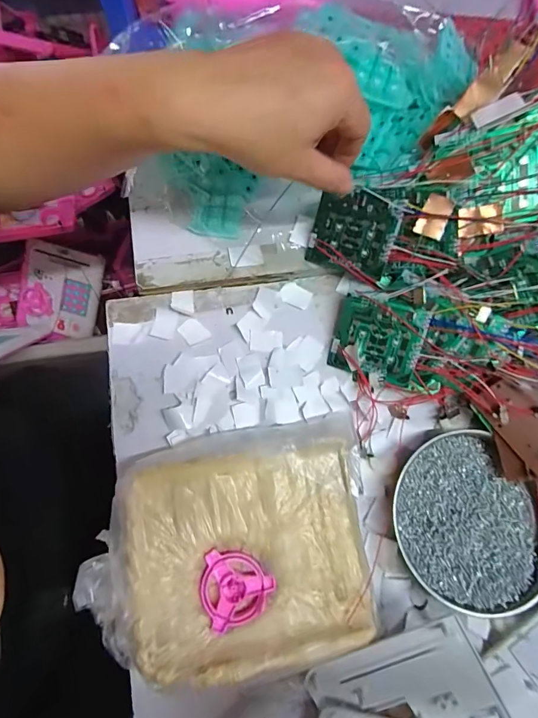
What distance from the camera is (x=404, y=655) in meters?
0.275

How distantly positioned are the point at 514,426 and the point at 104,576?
334 millimetres

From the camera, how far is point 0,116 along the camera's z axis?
223 millimetres

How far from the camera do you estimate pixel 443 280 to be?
0.327m

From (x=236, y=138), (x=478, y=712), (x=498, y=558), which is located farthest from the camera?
(x=498, y=558)

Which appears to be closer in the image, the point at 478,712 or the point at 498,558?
the point at 478,712

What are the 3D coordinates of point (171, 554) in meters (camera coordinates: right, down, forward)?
(-0.074, 0.147, 0.290)

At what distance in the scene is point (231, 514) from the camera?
0.301 metres

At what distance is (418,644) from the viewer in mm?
272

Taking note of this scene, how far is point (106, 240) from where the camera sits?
68.0 centimetres

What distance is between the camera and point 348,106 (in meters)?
0.238

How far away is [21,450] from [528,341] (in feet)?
1.581

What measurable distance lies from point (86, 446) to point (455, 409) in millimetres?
376

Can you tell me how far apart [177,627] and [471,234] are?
0.372 meters

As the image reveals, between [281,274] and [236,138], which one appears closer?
[236,138]

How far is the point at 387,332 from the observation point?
1.122 ft

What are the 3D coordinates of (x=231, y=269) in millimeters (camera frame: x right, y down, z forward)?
(-35, -82, 354)

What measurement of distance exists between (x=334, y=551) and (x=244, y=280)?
0.242 meters

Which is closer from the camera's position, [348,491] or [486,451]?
[348,491]

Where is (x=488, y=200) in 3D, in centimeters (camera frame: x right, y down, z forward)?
(16.5, -12.0, 30.2)

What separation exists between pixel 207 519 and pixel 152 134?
265 mm

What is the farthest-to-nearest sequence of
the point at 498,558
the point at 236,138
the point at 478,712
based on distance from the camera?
the point at 498,558 > the point at 478,712 > the point at 236,138

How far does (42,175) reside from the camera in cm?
25.6
